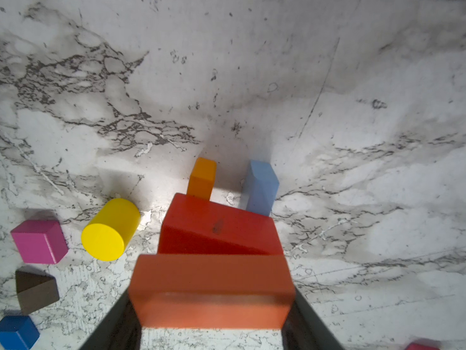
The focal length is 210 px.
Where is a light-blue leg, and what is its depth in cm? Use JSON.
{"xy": [261, 187], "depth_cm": 12.1}
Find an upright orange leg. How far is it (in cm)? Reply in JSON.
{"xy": [202, 177], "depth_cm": 12.2}
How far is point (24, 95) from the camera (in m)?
0.14
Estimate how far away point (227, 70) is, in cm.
12.6
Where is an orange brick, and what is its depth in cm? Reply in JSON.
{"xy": [211, 291], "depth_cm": 7.5}
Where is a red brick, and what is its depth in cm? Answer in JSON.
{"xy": [219, 225], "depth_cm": 10.7}
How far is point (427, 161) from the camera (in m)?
0.14
